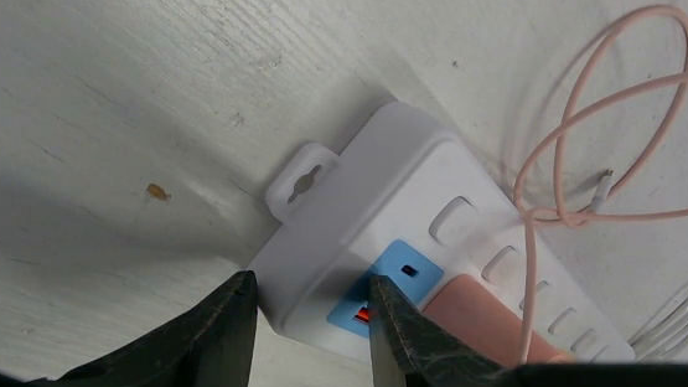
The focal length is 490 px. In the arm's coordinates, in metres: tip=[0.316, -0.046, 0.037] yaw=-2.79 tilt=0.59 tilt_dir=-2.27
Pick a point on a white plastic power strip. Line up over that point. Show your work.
White plastic power strip: pixel (405, 182)
Where the gripper would land: (311, 285)
Offset right in the picture ~ 0.025 m
Offset up in the picture ~ 0.033 m
Picture right, in the arm's axes = (cos(yaw), sin(yaw)) = (cos(-2.79), sin(-2.79)) = (-0.939, -0.344)
Picture up, in the arm's axes = (-sin(yaw), cos(yaw)) = (0.344, -0.939)
Move = offset right * picture right + offset up * picture up = 0.025 * (-0.939, -0.344) + 0.033 * (0.344, -0.939) = (-0.012, -0.040) m
Target = tip + move = (0.316, -0.046) + (-0.012, -0.040) = (0.304, -0.086) m
Distance to move = sqrt((-0.012)**2 + (-0.040)**2) = 0.042 m
Lined up before moving (within 0.02 m)? 0.042 >= 0.02, so no
